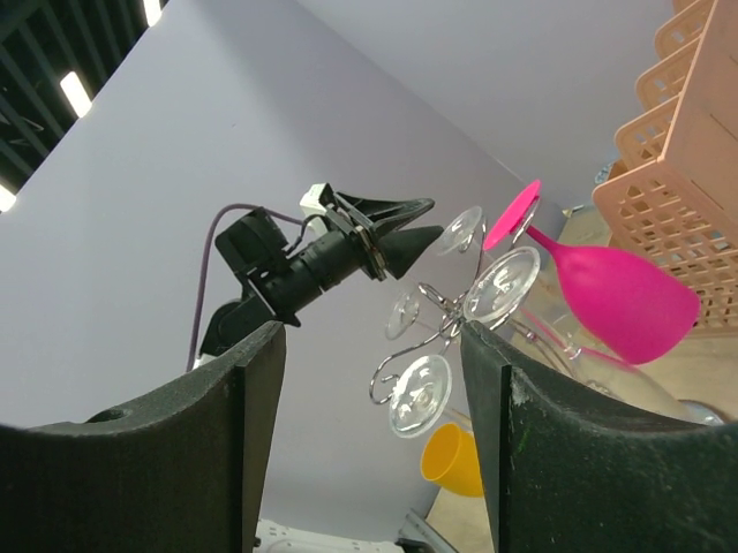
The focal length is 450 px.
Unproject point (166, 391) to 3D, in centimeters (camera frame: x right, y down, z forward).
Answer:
(-4.2, 2.2, 9.0)

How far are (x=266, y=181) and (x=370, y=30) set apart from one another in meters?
0.355

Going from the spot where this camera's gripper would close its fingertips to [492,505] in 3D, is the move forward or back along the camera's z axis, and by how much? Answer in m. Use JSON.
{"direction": "back", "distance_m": 0.039}

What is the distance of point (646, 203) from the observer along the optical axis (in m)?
0.418

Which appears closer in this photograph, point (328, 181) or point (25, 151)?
point (328, 181)

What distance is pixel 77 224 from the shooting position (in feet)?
2.517

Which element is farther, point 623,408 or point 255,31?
point 255,31

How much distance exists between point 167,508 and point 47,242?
866 millimetres

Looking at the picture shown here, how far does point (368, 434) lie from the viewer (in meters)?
0.871

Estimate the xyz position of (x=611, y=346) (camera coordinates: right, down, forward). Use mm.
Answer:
(205, 56, 393)

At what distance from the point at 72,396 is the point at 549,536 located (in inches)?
34.30

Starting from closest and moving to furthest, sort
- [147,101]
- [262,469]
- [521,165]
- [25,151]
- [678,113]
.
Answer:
[262,469]
[678,113]
[147,101]
[521,165]
[25,151]

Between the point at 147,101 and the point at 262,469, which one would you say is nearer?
the point at 262,469

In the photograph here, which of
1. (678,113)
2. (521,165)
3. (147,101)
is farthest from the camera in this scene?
(521,165)

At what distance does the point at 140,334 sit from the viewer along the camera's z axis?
0.785m

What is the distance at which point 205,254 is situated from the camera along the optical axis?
2.685ft

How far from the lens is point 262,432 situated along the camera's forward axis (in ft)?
0.390

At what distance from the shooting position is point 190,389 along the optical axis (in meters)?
0.089

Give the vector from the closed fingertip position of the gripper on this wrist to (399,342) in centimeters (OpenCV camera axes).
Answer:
(4.7, 10.4, 75.6)

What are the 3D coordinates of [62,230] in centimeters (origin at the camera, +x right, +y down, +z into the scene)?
(-53.3, -8.8, 75.9)

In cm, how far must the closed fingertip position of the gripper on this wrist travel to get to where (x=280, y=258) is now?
34.2

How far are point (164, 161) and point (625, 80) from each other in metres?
0.783

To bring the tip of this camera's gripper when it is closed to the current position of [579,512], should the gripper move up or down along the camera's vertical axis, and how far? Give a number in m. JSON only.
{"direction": "down", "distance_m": 0.018}

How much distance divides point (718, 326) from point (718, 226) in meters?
0.189

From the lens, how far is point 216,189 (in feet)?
2.746

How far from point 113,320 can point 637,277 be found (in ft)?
2.573

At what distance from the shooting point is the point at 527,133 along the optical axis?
2.943 ft
